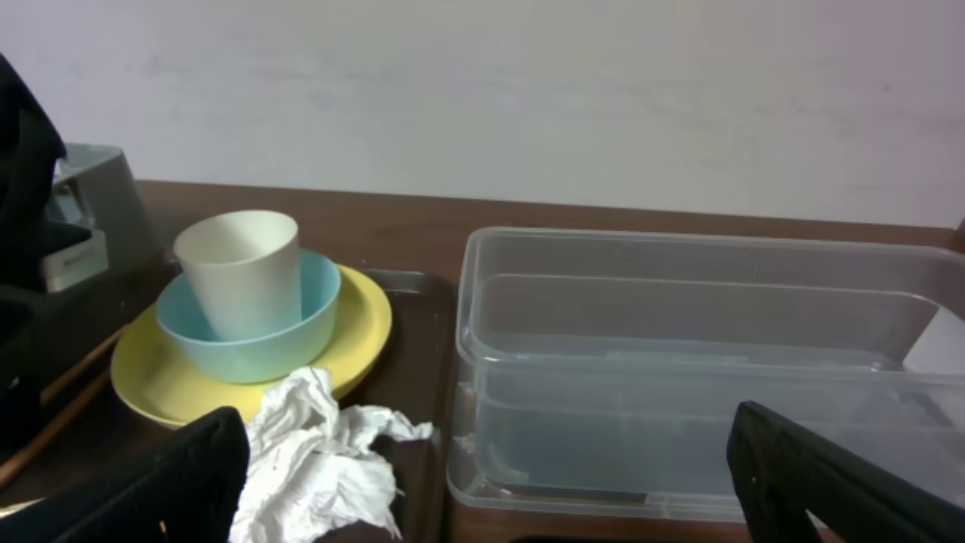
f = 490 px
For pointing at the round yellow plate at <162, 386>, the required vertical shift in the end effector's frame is down.
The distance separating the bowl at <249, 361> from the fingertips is 10 inches.
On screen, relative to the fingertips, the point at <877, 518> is lower.
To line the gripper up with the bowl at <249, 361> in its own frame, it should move 6 inches left and 4 inches down.
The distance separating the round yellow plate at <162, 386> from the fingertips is 12 inches.
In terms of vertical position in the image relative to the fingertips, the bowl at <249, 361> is further up.
